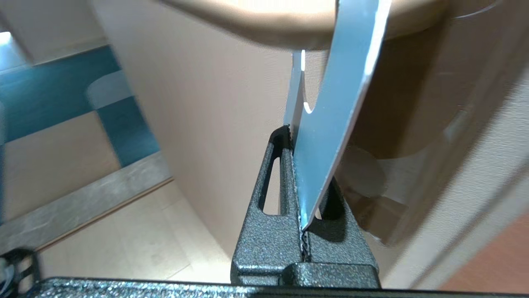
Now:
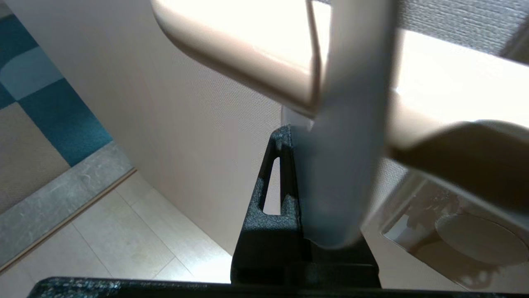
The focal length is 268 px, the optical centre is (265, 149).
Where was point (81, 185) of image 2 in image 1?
[125, 184]
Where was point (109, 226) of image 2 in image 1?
[140, 224]
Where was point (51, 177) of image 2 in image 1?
[104, 174]
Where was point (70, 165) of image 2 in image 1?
[121, 166]
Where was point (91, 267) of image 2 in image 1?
[116, 258]
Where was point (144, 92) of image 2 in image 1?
[177, 90]
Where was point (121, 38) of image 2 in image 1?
[165, 44]
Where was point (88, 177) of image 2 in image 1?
[133, 179]
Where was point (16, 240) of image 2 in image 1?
[65, 222]
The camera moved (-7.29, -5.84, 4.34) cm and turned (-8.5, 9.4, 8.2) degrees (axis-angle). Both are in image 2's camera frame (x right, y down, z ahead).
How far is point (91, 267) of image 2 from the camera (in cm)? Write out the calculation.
Match in image 1: (116, 258)
Lens distortion: small
Without the rotation = (116, 258) rotated by (8.5, -9.4, -8.2) degrees = (79, 247)
Parallax in y = 247 − 267 = -20 px
Pixels from centre = 247 − 149 = 98 px
Depth = (focal length × move down − pixels from centre × move ahead) / parallax = (268 × (-5.84) − 98 × 4.34) / (-20) = (-1565.12 − 425.32) / (-20) = -1990.44 / (-20) = 99.5 cm
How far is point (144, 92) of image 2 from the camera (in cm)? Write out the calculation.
Match in image 1: (177, 90)
Lens distortion: small
Without the rotation = (177, 90) rotated by (8.5, -9.4, -8.2) degrees = (108, 59)
Parallax in x = 108 − 144 = -36 px
Pixels from centre = 108 − 265 = -157 px
Depth = (focal length × move right − pixels from centre × move ahead) / parallax = (268 × (-7.29) − (-157) × 4.34) / (-36) = (-1953.72 − (-681.38)) / (-36) = -1272.34 / (-36) = 35.3 cm
